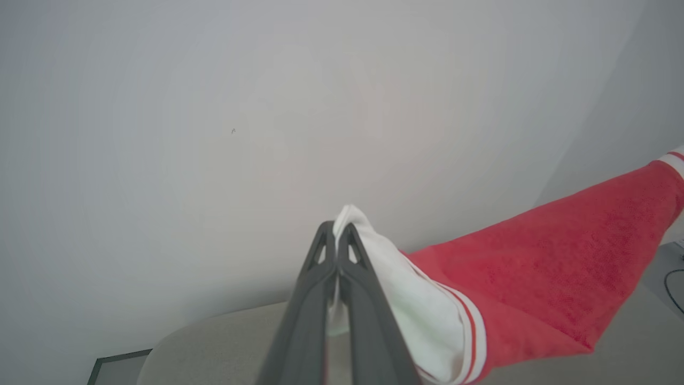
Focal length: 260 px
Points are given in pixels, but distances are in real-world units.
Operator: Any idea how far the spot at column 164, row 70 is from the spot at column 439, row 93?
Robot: 41.9 cm
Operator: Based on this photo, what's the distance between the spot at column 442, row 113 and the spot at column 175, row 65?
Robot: 42.5 cm
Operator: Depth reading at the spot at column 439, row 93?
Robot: 44.9 cm
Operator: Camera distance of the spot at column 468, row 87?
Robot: 45.3 cm
